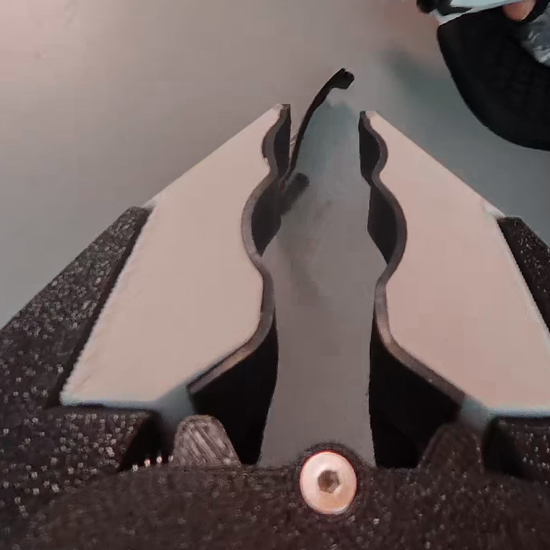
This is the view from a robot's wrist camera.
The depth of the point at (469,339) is 7 cm.
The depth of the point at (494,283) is 8 cm.
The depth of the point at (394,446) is 21 cm.
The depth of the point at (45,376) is 7 cm.
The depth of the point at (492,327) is 7 cm.
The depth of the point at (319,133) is 25 cm.
